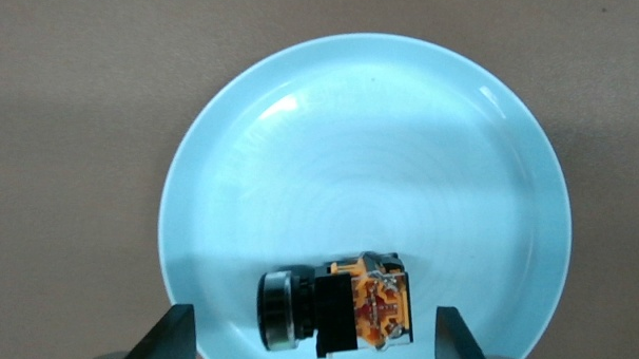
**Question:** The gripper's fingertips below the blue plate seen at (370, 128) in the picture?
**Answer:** Yes.

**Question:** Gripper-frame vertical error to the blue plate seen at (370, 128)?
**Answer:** I'd say 81 mm up.

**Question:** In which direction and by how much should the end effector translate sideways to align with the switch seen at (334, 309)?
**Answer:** Something like 8 mm right.

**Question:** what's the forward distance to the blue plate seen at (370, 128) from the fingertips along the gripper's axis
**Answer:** Still 33 mm.

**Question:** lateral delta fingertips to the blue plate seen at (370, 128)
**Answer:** Estimate: 24 mm right.

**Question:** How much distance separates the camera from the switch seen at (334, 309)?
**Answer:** 180 mm or so.

